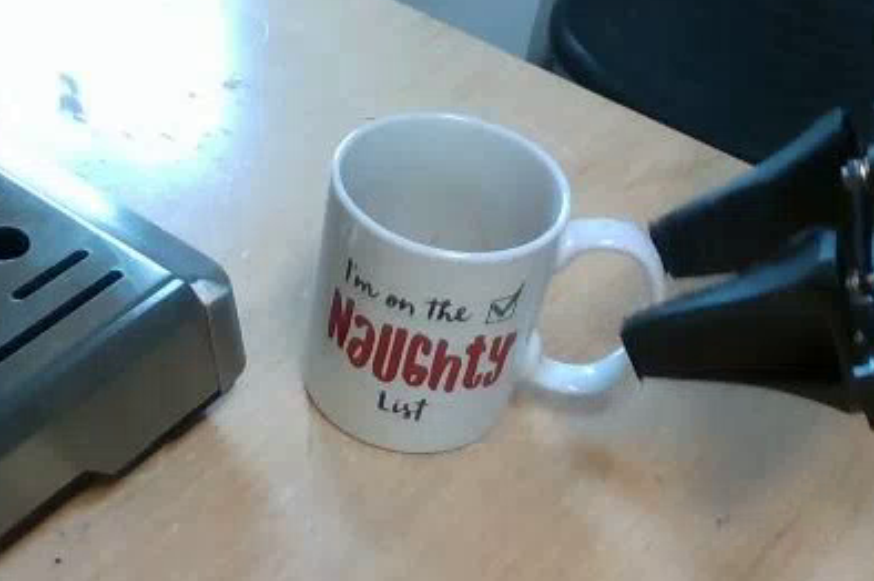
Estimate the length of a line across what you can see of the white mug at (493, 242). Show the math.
Real size ≈ 11.2 cm
Edge pixels: (464, 446), (510, 132)
Apparent size = √((510 - 464)² + (446 - 132)²) = 317 px
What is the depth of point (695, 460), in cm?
50.0
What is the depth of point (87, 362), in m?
0.422
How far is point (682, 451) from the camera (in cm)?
50.2
